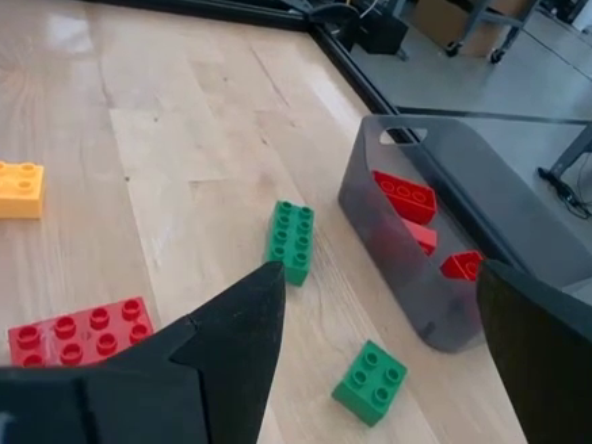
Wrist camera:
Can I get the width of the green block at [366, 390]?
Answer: 0.031 meters.
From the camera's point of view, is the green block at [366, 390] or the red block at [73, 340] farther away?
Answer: The green block.
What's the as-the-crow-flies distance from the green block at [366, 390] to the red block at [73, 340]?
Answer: 0.162 meters.
